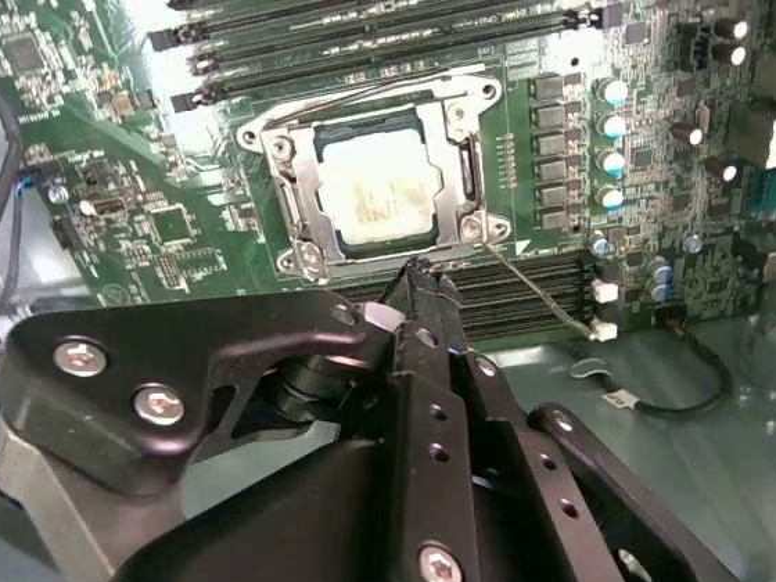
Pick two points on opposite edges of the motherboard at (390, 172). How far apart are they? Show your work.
Actual span ≈ 29.7 cm
Edge pixels: (28, 172), (758, 172)
Span in the image = 758 - 28 = 730 px
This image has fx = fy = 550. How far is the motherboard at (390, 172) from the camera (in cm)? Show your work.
Distance = focal length × actual span / span in the image = 550 × 29.7 / 730 = 22.4 cm
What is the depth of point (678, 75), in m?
0.201
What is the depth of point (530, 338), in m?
0.263
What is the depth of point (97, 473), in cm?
6.6
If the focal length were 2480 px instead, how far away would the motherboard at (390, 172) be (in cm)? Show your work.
Distance = focal length × actual span / span in the image = 2480 × 29.7 / 730 = 100.9 cm
